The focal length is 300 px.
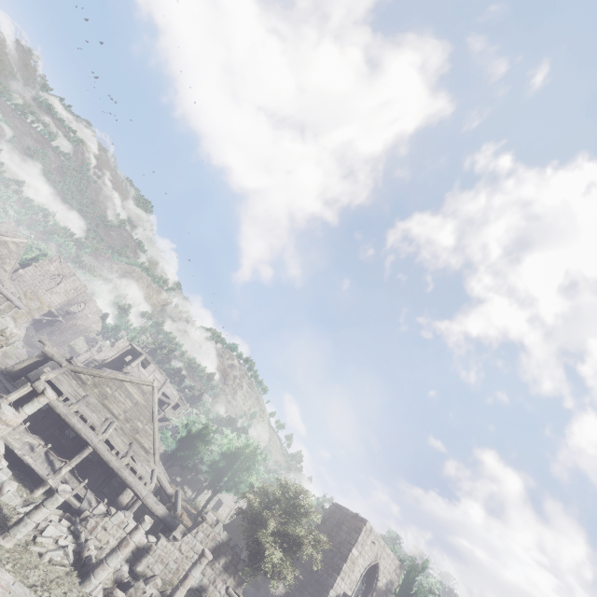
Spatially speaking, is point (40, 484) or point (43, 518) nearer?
point (43, 518)

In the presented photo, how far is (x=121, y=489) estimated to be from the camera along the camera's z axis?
21719 millimetres

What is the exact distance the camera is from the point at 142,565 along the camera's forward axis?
48.4 feet

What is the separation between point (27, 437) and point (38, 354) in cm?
799

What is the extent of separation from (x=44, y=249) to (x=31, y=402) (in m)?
48.7

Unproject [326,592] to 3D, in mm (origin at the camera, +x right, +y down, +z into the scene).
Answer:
(1946, 20813, 21109)

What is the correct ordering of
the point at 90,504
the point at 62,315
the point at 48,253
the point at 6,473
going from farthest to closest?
the point at 62,315, the point at 48,253, the point at 90,504, the point at 6,473

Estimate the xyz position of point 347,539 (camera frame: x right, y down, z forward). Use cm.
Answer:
(384, 1890, 2339)

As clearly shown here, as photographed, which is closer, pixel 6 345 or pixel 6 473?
pixel 6 345

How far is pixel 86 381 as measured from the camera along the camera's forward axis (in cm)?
1883

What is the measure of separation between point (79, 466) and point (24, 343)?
38776 millimetres

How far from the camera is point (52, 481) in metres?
14.6

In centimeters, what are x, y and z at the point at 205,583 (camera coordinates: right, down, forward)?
(-502, 1541, 1614)

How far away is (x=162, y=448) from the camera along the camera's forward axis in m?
25.0

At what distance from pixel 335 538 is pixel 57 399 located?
74.4 ft

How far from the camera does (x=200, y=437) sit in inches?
1213

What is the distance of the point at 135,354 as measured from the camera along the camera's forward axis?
43719 millimetres

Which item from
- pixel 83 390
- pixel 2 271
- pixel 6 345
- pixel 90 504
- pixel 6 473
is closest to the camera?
pixel 6 345

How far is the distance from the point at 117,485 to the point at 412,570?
83.9 ft

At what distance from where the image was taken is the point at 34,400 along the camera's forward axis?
464 inches

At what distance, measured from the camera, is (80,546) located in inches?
511

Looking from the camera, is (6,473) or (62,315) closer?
(6,473)

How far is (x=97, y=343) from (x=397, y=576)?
214 ft
